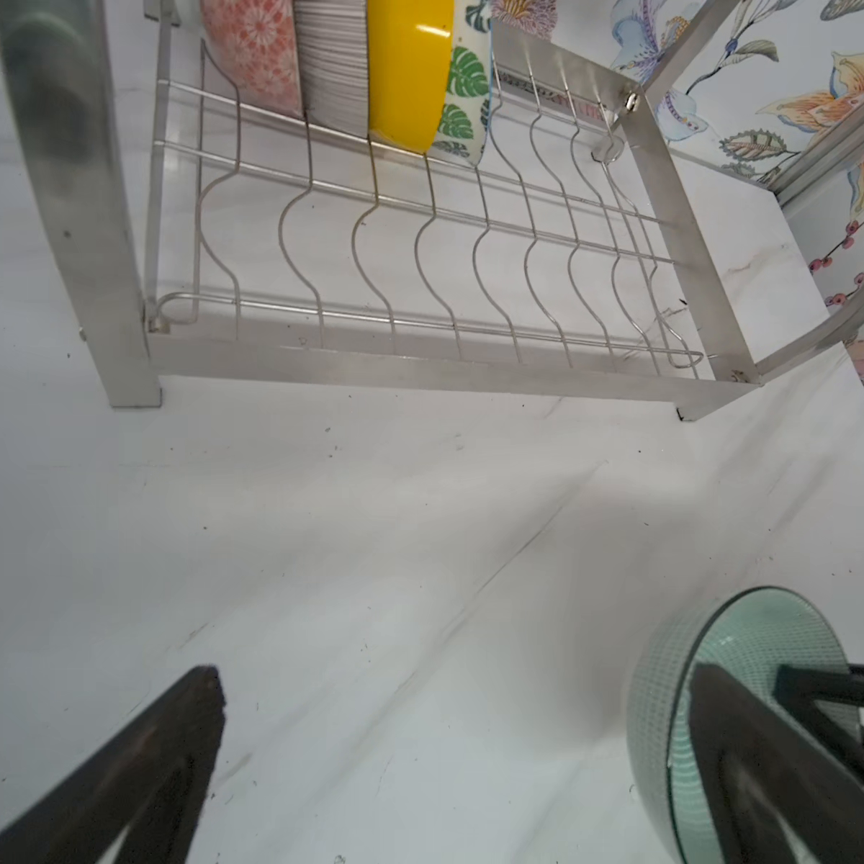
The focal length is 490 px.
**Question:** right or left: where does the glossy yellow bowl at (x=399, y=109) have to go to get to the pink bowl at (x=250, y=34)? Answer in JSON.
**Answer:** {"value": "left"}

**Question:** Can you tell me whether the gripper should move up or down in the image to get away from the glossy yellow bowl at (x=399, y=109)? Answer in JSON.
**Answer:** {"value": "down"}

**Question:** State whether the pink bowl at (x=250, y=34) lies to the right or left of the leaf-print bowl at (x=461, y=133) as seen in the image. Answer in JSON.
**Answer:** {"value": "left"}

